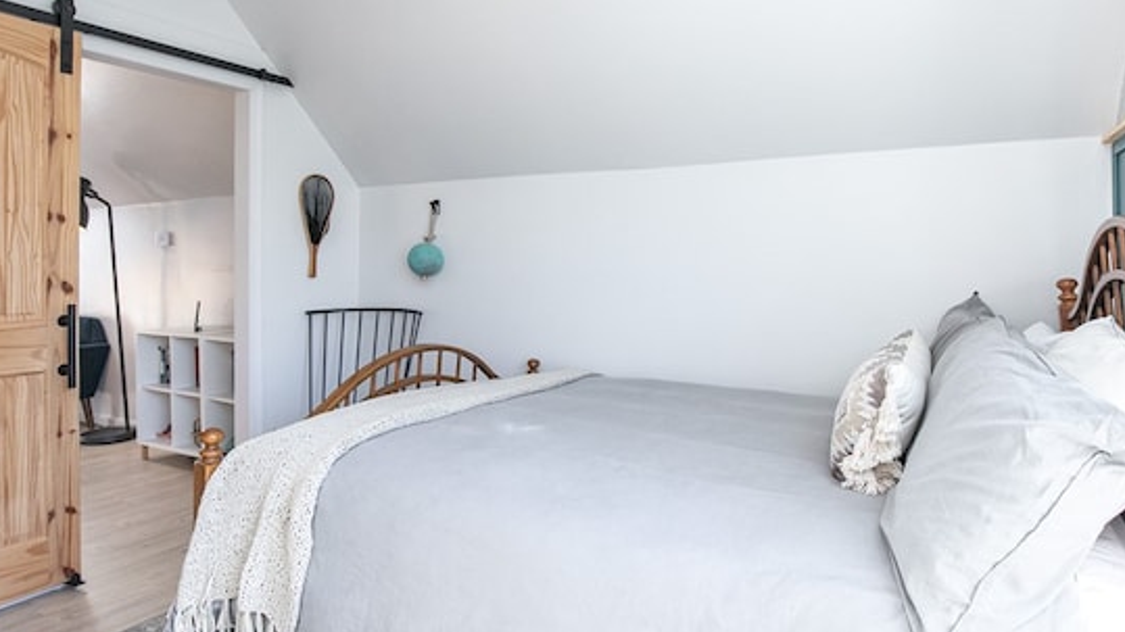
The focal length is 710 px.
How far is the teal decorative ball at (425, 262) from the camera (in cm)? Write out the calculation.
Opposite edges: (406, 259), (445, 259)
Physical size ≈ 21.1 cm
Size in pixels = 445 − 406 = 39 px
Depth = focal length × physical size / size in pixels = 710 × 21.1 / 39 = 384.1 cm
